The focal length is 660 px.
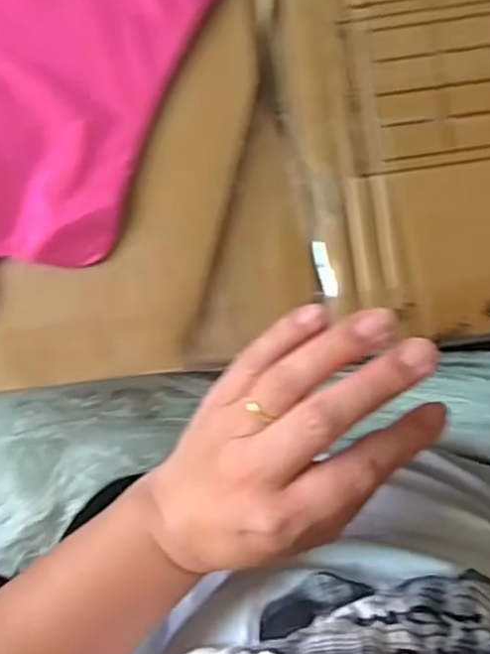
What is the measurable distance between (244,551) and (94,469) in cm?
22.6

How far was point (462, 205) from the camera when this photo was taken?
12.16 inches

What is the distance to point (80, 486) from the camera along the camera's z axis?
470mm

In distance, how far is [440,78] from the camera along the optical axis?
31.2 centimetres

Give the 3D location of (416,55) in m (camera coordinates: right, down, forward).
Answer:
(0.080, -0.127, 0.314)

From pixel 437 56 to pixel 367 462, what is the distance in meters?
0.19

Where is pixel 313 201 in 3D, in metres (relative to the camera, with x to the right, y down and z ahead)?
(0.032, -0.058, 0.313)

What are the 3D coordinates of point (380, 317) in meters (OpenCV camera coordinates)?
(0.050, -0.003, 0.247)

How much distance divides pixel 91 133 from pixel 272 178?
87mm

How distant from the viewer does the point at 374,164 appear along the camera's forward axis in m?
0.31

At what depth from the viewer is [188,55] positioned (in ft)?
1.03

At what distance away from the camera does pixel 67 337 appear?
306 mm

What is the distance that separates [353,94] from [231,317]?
0.12m

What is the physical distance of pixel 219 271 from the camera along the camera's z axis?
12.18 inches

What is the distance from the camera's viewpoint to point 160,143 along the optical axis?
1.021ft

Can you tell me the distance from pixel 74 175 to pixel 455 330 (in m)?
0.19

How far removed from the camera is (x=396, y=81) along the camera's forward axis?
1.028 feet

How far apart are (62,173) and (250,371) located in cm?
13.2
